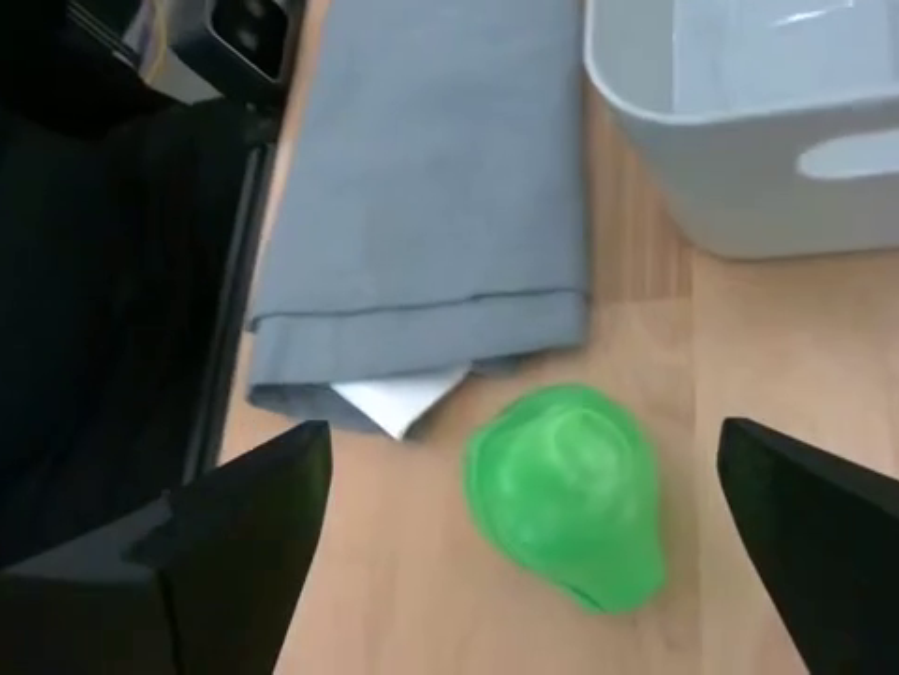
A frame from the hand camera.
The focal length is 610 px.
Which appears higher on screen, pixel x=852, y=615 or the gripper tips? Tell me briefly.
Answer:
The gripper tips are higher in the photo.
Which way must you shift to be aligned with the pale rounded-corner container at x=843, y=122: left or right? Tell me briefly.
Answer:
Right for the pale rounded-corner container at x=843, y=122.
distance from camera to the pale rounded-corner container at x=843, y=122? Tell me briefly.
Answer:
Somewhere near 107 millimetres.
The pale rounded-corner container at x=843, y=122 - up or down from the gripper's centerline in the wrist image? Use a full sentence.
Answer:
Shift up, then it points at the pale rounded-corner container at x=843, y=122.
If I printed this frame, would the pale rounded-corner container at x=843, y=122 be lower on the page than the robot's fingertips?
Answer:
No.
